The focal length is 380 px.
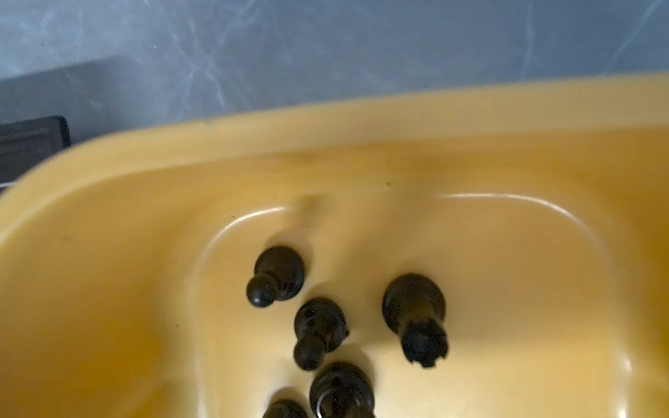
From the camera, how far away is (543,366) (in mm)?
112

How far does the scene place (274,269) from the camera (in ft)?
0.34

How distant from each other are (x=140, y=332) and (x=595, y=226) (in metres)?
0.13

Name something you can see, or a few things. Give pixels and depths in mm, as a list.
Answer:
- yellow tray (141,158): 52 mm

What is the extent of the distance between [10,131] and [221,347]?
8.5cm

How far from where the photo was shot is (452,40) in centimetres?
10.8

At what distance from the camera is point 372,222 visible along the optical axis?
4.36 inches

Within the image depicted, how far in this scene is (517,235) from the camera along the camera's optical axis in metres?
0.11

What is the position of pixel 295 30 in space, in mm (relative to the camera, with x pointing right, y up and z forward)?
(-12, 50, 112)

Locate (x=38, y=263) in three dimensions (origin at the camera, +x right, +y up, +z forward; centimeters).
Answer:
(-5.3, -0.9, 6.5)

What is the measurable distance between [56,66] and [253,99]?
69 mm

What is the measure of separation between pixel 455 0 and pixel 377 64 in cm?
2.6

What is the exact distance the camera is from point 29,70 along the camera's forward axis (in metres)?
0.12

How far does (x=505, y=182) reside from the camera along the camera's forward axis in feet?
0.34

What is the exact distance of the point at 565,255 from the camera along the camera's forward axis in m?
0.11
